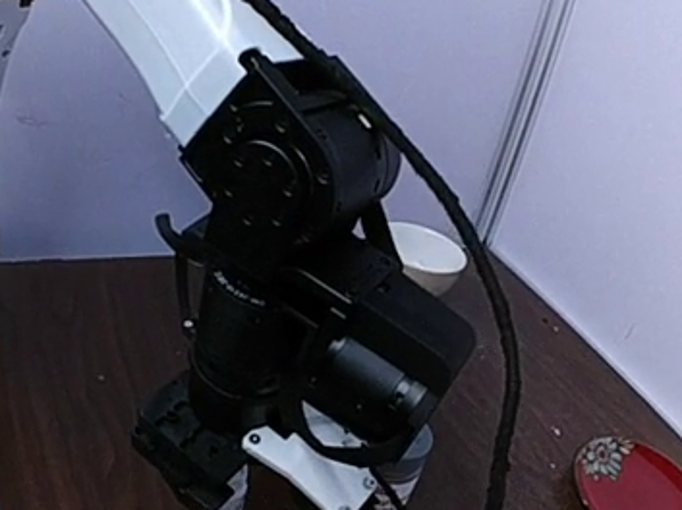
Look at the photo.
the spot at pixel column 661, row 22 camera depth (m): 0.735
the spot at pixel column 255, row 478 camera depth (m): 0.494
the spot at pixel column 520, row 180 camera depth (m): 0.973
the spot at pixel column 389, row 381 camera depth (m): 0.268
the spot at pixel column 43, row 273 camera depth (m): 0.662
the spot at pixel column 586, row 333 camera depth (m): 0.859
